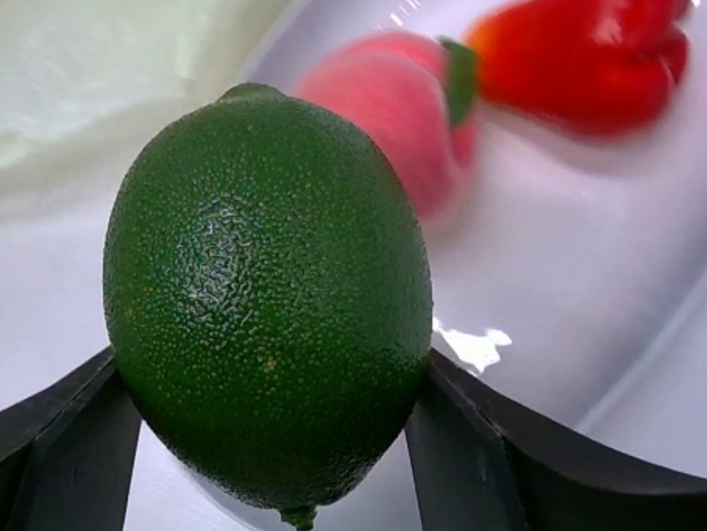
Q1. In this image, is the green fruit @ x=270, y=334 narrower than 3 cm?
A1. No.

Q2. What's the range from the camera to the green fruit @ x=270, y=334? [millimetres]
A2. 98 mm.

